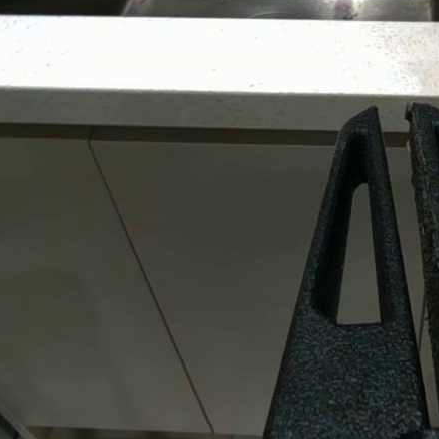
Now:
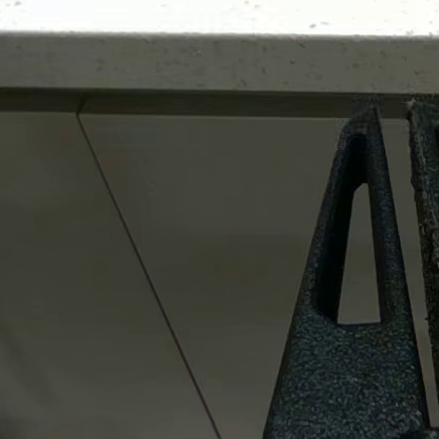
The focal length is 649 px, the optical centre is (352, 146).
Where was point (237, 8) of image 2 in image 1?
[201, 71]
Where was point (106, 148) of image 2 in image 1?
[109, 165]
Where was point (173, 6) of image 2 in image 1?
[157, 69]
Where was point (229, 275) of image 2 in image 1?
[201, 260]
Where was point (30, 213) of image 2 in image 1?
[51, 212]
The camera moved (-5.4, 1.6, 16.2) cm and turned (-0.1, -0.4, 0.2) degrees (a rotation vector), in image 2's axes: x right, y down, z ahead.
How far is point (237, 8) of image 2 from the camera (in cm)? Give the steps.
Same point in image 1: (201, 71)
Lens distortion: small
Without the rotation = (201, 71) rotated by (0.1, 0.4, -0.2) degrees = (205, 70)
Shift in y = 70 - 8 = 62 px
Pixels from centre = 70 - 146 = -76 px
Depth = (focal length * move down - pixels from centre * move ahead) / shift = (649 * 1.6 - (-76) * 16.2) / 62 = (1038.4 - (-1231.2)) / 62 = 2269.6 / 62 = 36.6 cm
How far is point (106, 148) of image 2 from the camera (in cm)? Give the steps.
Same point in image 1: (109, 165)
Lens distortion: small
Without the rotation = (109, 165) rotated by (0.1, 0.4, -0.2) degrees = (114, 165)
Shift in y = 165 - 148 = 17 px
Pixels from centre = 165 - 146 = 19 px
Depth = (focal length * move down - pixels from centre * move ahead) / shift = (649 * 1.6 - 19 * 16.2) / 17 = (1038.4 - 307.8) / 17 = 730.6 / 17 = 43.0 cm
